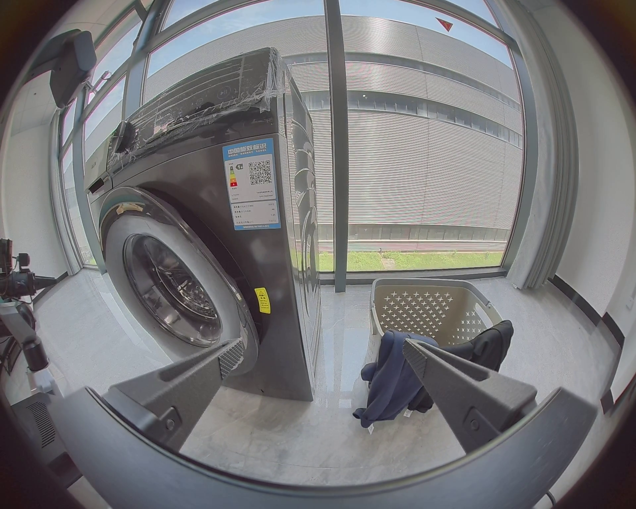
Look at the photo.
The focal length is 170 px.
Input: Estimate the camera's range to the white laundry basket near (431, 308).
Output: 53.8 cm
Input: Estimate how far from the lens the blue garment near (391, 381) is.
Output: 29.8 cm
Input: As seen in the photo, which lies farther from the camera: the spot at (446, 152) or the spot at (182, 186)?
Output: the spot at (446, 152)
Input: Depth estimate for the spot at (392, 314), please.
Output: 57.8 cm
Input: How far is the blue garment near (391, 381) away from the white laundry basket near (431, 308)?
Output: 35.6 cm
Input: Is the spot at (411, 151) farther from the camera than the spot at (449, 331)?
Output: yes
